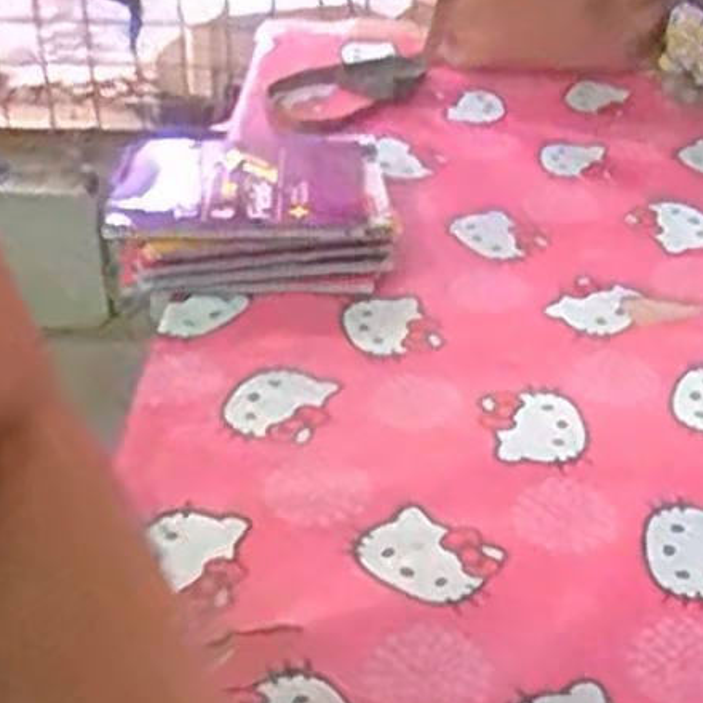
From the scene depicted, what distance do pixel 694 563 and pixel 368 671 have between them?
0.702 feet

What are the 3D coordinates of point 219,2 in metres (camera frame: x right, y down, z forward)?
(-0.147, -0.392, 1.364)

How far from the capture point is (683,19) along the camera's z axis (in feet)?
4.01

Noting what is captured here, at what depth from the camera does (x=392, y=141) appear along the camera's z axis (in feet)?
3.72

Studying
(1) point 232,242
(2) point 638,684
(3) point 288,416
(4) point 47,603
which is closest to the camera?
(4) point 47,603

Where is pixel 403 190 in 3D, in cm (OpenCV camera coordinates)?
(4.7, -14.4, 108.2)

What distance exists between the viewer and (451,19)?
1304 mm

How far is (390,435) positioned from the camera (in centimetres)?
83.2

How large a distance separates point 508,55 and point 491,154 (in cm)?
19.8

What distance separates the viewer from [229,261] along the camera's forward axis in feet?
3.12

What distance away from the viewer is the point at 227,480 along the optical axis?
79.0 centimetres

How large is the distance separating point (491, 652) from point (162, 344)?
0.34 m

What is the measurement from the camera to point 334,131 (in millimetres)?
1090

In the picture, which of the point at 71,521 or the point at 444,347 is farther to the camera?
the point at 444,347

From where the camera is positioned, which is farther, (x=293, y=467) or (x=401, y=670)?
(x=293, y=467)

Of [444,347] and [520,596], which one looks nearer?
[520,596]

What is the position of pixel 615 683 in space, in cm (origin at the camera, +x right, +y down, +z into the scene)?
(14.6, 18.2, 66.1)

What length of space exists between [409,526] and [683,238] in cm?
41.7

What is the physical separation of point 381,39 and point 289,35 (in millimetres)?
102

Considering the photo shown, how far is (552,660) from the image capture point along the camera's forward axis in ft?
2.21

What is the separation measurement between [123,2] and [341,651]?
35.85 inches

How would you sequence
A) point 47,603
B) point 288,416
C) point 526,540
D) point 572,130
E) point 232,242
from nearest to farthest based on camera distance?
point 47,603, point 526,540, point 288,416, point 232,242, point 572,130

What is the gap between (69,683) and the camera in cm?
42.7
